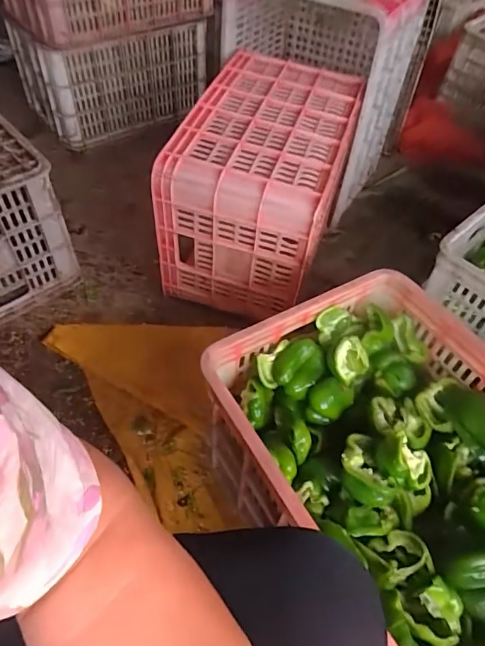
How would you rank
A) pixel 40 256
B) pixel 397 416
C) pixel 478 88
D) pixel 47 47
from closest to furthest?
pixel 397 416 → pixel 40 256 → pixel 47 47 → pixel 478 88

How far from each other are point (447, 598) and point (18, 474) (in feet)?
1.493

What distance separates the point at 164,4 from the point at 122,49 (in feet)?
0.531

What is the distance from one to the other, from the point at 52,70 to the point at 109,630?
1334mm

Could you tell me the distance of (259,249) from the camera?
2.561 feet

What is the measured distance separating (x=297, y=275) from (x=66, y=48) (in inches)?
30.43

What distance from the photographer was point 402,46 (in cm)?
97.0

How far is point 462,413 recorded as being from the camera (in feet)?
2.030

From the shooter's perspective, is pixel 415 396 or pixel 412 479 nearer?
pixel 412 479

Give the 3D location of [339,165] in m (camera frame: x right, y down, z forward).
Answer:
(0.162, -0.263, 0.765)

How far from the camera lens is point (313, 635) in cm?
29.2

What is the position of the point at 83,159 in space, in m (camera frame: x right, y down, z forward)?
(-0.435, -0.446, 1.255)

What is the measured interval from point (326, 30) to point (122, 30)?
542mm

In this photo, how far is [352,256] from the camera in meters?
1.131

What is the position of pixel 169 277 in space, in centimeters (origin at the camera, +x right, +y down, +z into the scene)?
(-14.3, -8.9, 89.7)

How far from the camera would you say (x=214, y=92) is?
0.835 meters

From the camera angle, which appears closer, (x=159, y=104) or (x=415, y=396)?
(x=415, y=396)

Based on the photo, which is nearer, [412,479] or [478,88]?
[412,479]

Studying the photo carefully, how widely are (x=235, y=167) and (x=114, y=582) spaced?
0.638 meters

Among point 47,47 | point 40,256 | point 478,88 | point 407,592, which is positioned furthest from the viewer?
point 478,88

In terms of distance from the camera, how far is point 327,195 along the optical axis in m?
0.727

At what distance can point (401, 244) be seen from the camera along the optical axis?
1.138 meters

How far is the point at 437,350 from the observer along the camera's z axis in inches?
27.06
